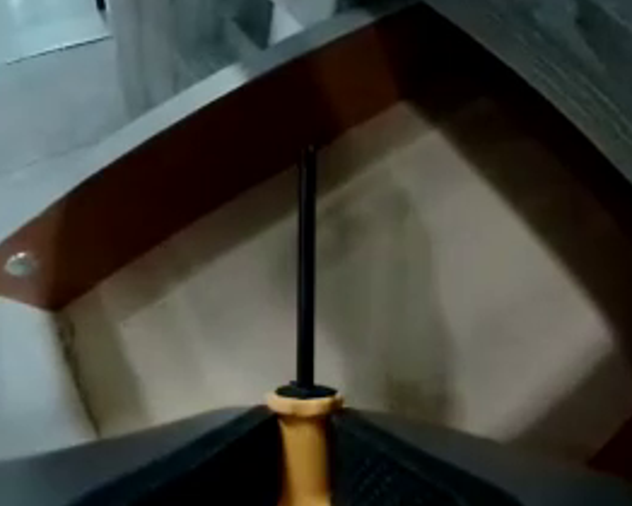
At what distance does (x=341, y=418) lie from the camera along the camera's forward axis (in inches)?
3.96

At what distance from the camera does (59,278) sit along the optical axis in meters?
0.133

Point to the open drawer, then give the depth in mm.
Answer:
[486,280], 138 mm

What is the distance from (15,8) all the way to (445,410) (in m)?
1.241

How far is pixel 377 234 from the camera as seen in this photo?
0.489 feet

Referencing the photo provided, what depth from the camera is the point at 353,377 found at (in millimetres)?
132

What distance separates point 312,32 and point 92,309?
149 mm

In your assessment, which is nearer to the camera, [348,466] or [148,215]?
[348,466]

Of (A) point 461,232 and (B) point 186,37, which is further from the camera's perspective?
(B) point 186,37

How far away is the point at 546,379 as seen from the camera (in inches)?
4.84

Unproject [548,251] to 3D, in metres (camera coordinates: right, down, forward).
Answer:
(0.098, 0.000, 0.138)

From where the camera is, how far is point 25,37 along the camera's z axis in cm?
61.5

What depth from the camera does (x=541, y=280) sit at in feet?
0.443

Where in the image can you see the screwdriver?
(300,461)

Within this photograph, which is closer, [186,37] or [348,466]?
[348,466]

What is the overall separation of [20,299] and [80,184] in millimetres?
69

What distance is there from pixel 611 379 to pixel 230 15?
0.845m

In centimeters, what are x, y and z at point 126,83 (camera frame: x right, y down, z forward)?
(-40.7, -36.3, 68.0)

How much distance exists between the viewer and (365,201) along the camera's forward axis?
0.506 ft
